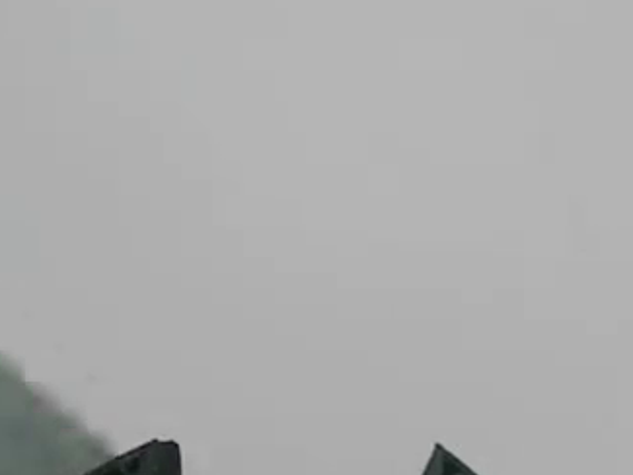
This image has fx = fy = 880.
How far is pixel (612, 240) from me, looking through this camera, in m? 0.297 m
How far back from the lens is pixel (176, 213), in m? 0.300 m
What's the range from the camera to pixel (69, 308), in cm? 32.3 cm
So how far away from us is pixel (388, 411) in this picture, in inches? 13.6 in
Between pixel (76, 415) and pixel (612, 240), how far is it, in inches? 8.4 in
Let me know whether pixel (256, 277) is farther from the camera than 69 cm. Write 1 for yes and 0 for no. 0
